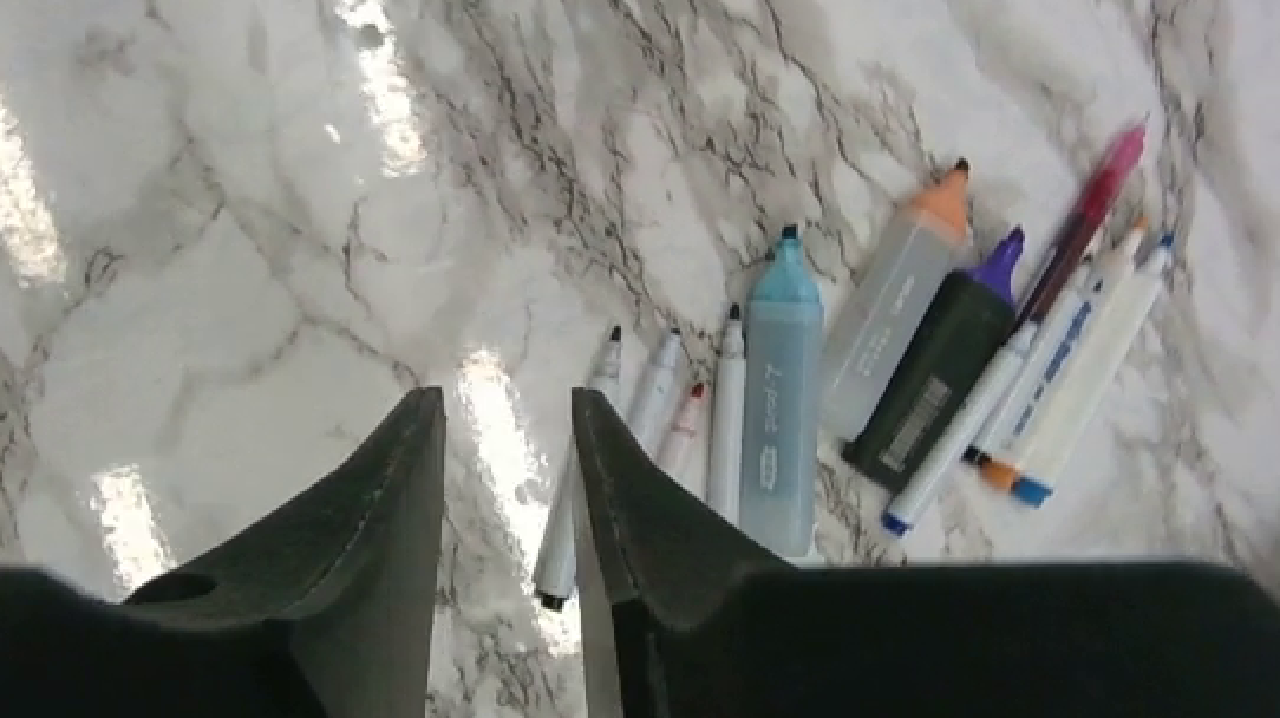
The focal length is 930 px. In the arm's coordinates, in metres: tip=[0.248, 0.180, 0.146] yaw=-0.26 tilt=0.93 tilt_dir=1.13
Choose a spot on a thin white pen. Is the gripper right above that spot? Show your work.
Thin white pen: at (997, 379)
Spot straight below the gripper: (419, 373)
Gap right in the image ≈ 0.188 m
Gap up in the image ≈ -0.005 m
Image right, in the arm's axes = (cos(yaw), sin(yaw)) = (cos(-0.26), sin(-0.26)) = (0.966, -0.257)
Image up, in the arm's axes = (-sin(yaw), cos(yaw)) = (0.257, 0.966)
Move = gap right × image right + gap up × image up = 0.188 × (0.966, -0.257) + (-0.005) × (0.257, 0.966) = (0.180, -0.053) m
Goal = tip + move = (0.248, 0.180) + (0.180, -0.053) = (0.428, 0.127) m
Length of the move = √(0.180² + (-0.053)²) = 0.188 m
Lined up (within 0.02 m)? 0.188 ≥ 0.02, so no
